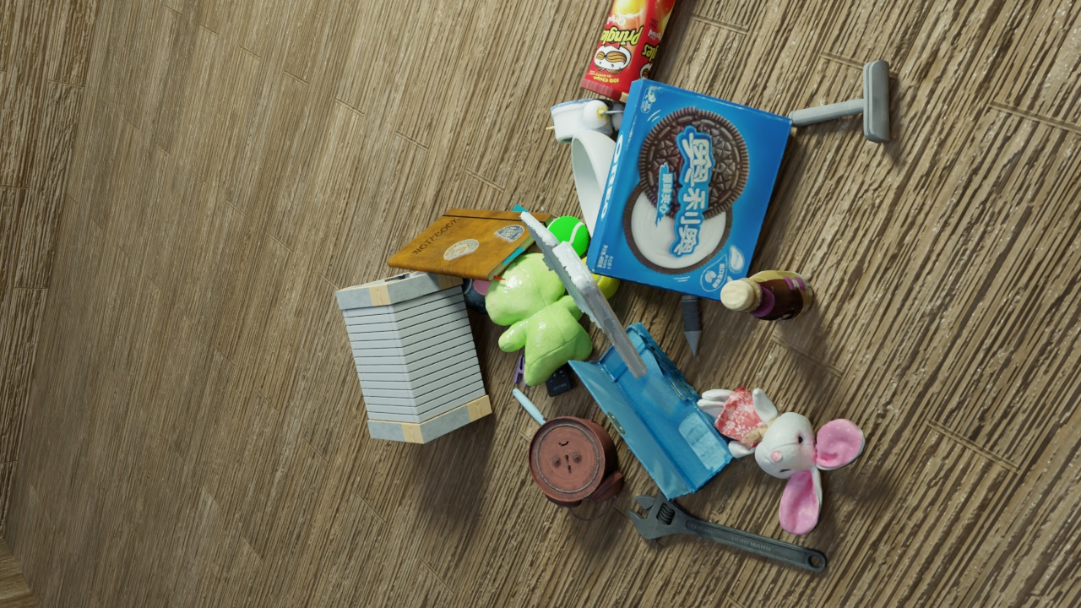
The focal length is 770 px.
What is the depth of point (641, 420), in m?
0.98
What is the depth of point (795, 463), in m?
0.89
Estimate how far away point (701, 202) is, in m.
0.92
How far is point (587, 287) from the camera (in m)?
0.96
